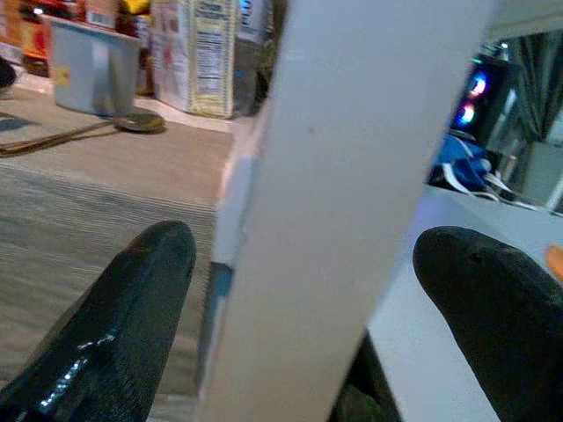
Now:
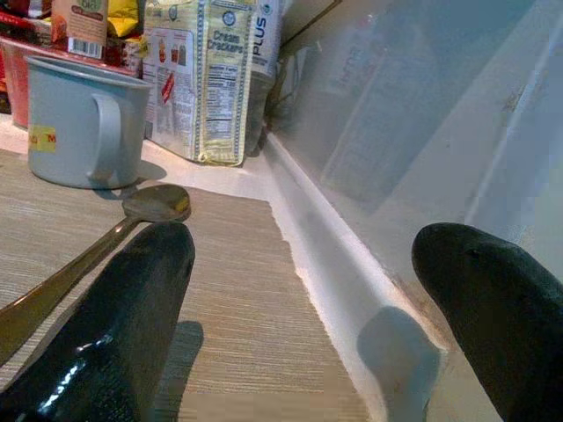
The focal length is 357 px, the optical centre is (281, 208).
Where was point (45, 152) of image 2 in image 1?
[61, 86]
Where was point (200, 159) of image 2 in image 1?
[193, 110]
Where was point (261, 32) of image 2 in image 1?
[249, 5]
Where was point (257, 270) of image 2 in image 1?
[194, 157]
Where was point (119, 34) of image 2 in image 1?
[132, 11]
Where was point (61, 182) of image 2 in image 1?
[73, 108]
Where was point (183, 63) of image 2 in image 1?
[177, 31]
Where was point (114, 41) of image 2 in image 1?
[129, 17]
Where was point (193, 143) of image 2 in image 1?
[187, 97]
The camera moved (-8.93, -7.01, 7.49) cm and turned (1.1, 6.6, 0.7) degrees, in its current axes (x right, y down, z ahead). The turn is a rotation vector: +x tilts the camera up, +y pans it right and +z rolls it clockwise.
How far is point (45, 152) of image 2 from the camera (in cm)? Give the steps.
In image 1: (61, 86)
Lens distortion: small
Corrected for the turn = (61, 86) rotated by (-1.1, -6.6, -0.7) degrees = (0, 87)
Parallax in y = 87 - 152 = -65 px
Pixels from centre = 87 - 208 = -121 px
Depth = (focal length * move down - pixels from centre * move ahead) / parallax = (357 * (-7.01) - (-121) * 7.49) / (-65) = (-2502.57 - (-906.29)) / (-65) = -1596.28 / (-65) = 24.6 cm
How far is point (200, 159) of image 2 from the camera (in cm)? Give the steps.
In image 1: (193, 110)
Lens distortion: small
Corrected for the turn = (193, 110) rotated by (-1.1, -6.6, -0.7) degrees = (147, 115)
Parallax in x = 147 - 200 = -53 px
Pixels from centre = 147 - 281 = -134 px
Depth = (focal length * move right - pixels from centre * move ahead) / parallax = (357 * (-8.93) - (-134) * 7.49) / (-53) = (-3188.01 - (-1003.66)) / (-53) = -2184.35 / (-53) = 41.2 cm
